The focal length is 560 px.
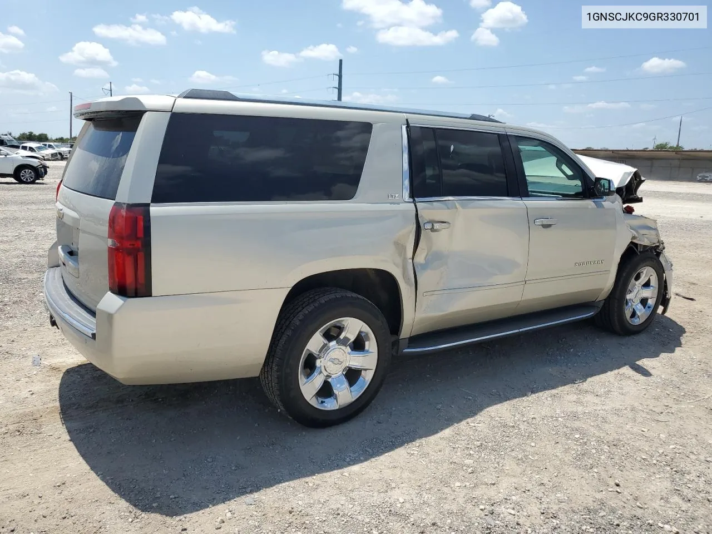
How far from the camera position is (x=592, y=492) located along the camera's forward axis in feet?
9.75

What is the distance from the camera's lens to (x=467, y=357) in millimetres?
4754

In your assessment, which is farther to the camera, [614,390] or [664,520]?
[614,390]

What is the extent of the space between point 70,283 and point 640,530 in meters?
3.43

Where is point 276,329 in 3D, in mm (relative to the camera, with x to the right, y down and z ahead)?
(-460, 360, 3256)

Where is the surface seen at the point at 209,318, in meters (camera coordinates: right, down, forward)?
(-0.77, 0.27, 2.94)

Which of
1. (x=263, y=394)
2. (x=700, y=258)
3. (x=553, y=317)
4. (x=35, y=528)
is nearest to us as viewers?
(x=35, y=528)

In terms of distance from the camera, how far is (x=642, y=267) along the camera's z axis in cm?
527

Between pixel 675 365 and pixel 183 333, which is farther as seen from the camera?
pixel 675 365

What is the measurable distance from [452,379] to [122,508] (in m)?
2.50

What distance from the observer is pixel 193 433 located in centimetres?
340

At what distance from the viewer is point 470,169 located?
4.05 meters

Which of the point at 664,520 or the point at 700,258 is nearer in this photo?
the point at 664,520

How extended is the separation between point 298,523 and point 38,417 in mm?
1906

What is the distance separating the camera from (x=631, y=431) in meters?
3.61

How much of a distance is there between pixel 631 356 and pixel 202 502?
3.87m

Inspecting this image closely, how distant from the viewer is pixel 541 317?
15.4 ft

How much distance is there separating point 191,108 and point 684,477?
3378 mm

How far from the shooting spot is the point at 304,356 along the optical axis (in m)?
3.31

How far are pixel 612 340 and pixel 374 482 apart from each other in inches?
130

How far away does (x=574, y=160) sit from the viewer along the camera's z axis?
15.8 feet

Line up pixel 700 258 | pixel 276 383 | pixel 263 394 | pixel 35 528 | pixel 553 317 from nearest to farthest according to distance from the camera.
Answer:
pixel 35 528
pixel 276 383
pixel 263 394
pixel 553 317
pixel 700 258

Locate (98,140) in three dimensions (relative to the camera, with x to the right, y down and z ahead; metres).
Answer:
(-1.54, -0.76, 3.35)
